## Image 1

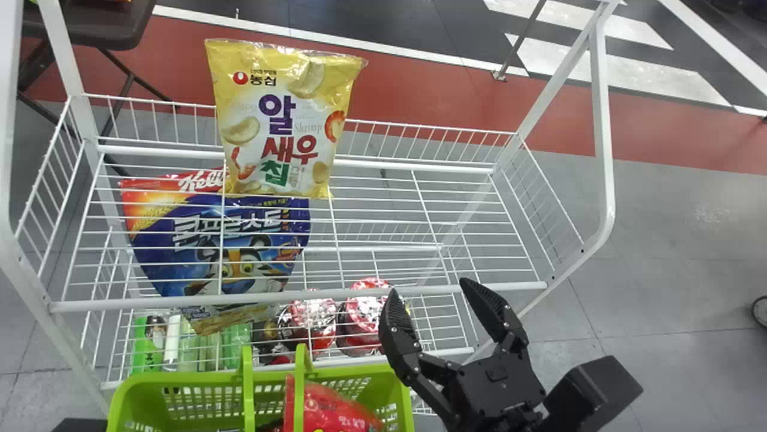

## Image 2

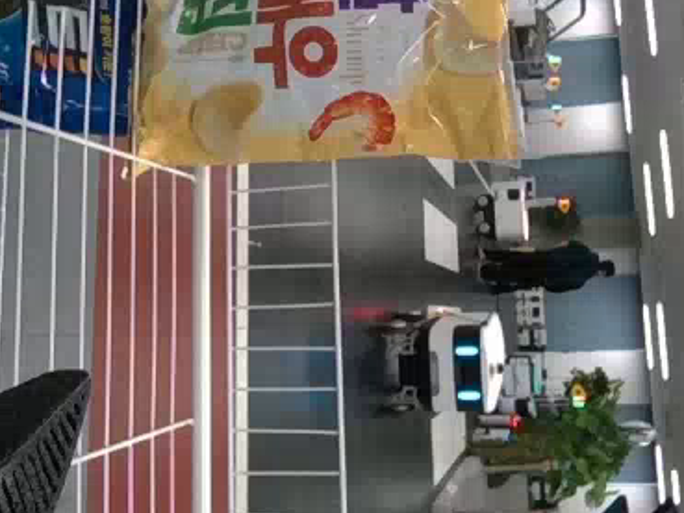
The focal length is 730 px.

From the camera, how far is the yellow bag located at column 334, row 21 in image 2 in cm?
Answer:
40.7 cm
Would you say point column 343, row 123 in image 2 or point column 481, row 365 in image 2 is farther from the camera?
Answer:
Point column 481, row 365 in image 2
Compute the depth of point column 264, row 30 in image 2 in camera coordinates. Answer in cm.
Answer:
41.4 cm
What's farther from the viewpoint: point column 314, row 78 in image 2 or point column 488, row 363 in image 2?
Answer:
Point column 488, row 363 in image 2
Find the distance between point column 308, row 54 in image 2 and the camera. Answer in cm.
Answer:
41.0 cm
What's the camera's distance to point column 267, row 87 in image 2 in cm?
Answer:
41.6 cm
